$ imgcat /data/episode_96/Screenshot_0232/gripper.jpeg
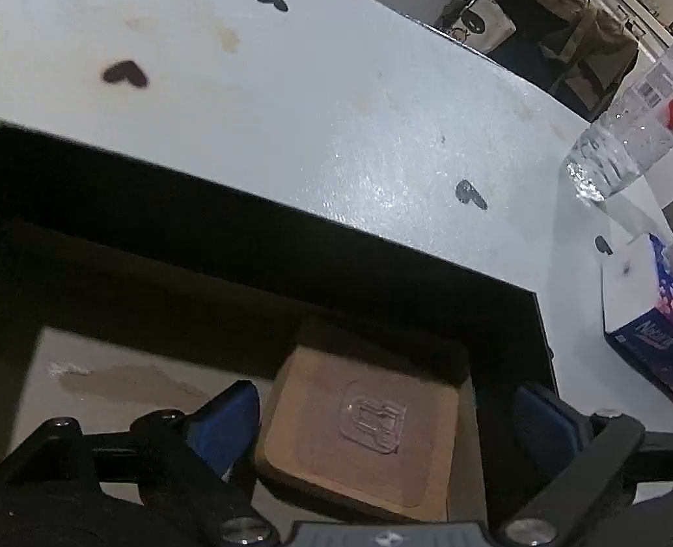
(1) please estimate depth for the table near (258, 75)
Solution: 28.6 cm
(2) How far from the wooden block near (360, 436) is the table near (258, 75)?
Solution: 22.5 cm
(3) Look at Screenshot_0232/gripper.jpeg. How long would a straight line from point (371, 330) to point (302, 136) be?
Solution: 13.5 cm
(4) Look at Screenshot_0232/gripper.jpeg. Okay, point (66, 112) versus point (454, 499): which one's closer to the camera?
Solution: Point (454, 499)
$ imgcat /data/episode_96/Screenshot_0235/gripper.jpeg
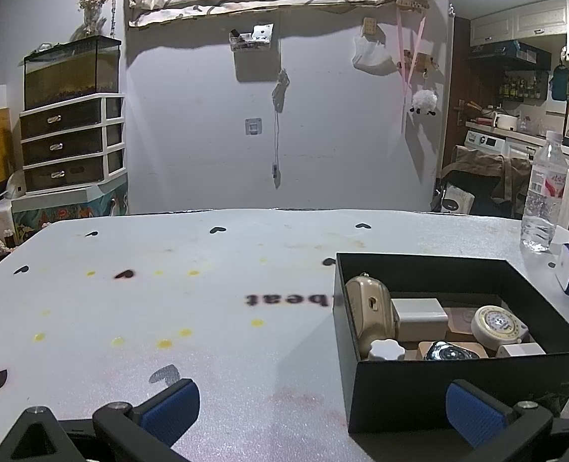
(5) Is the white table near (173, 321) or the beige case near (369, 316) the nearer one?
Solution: The beige case
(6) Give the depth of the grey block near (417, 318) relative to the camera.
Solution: 32.8 cm
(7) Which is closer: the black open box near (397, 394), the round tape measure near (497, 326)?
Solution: The black open box
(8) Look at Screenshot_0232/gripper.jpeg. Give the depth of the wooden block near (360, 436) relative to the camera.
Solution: 16.9 cm
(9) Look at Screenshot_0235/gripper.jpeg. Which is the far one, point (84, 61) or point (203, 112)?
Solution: Point (203, 112)
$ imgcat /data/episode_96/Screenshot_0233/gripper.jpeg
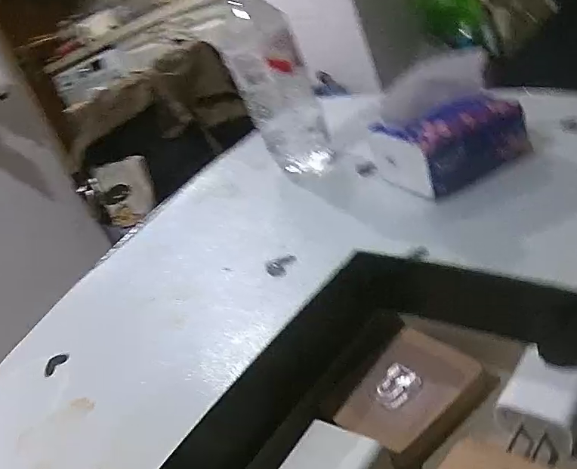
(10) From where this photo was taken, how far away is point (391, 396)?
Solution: 28.0 cm
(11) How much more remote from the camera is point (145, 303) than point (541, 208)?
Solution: 8.9 cm
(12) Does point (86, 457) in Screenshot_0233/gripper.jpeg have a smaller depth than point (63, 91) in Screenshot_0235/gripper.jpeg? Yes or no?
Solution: Yes
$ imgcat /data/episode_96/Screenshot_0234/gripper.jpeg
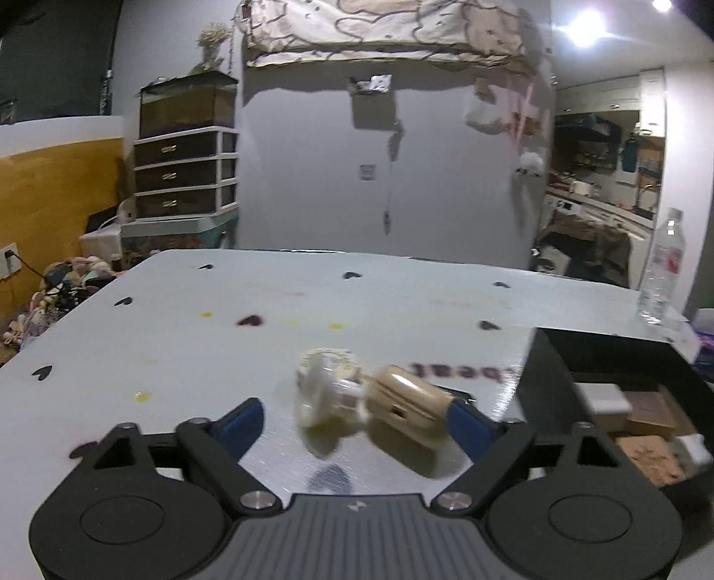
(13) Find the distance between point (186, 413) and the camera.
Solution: 23.5 cm
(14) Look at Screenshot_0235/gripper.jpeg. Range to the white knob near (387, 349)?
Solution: 27.1 cm
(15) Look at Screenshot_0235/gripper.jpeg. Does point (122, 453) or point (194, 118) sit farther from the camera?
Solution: Point (194, 118)
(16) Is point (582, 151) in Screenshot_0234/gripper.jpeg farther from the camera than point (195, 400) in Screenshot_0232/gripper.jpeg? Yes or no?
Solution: Yes
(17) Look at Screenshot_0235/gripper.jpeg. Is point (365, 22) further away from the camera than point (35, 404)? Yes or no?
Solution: Yes
